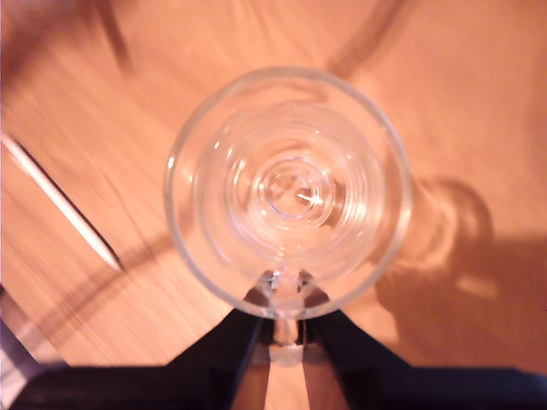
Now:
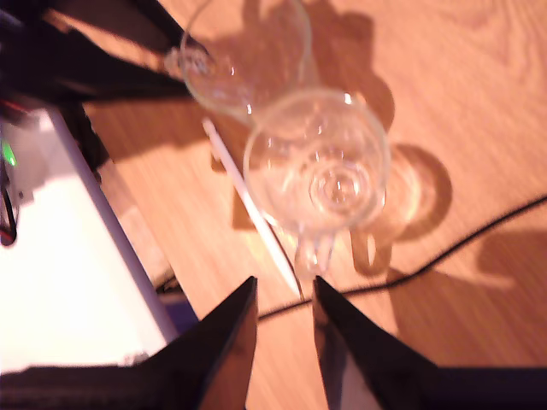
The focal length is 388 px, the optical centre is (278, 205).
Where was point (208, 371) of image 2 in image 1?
on the gripper
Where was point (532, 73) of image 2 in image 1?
[257, 37]
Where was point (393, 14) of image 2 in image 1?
[149, 20]
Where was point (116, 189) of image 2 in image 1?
out of view
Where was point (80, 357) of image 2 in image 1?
out of view
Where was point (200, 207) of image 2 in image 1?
[19, 220]
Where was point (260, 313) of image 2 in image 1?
[88, 297]
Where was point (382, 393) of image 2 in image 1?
on the gripper
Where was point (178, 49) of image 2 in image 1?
out of view
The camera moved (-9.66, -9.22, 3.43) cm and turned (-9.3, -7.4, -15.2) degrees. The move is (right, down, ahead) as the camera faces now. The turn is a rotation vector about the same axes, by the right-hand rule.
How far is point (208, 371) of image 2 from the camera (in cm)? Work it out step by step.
Match in image 1: it moves with the camera, so can't triangulate
Estimated depth ≈ 7.6 cm
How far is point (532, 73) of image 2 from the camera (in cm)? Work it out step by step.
Match in image 1: (257, 37)
Lens distortion: small
Corrected for the turn = (257, 37) rotated by (9.3, 7.4, 15.2) degrees = (365, -38)
Disparity in x = 365 - 532 = -167 px
Pixels from centre = 365 - 278 = 87 px
Depth = (focal length * move right - pixels from centre * move ahead) / disparity = (388 * (-9.66) - 87 * 3.43) / (-167) = (-3748.08 - 298.41) / (-167) = -4046.49 / (-167) = 24.2 cm
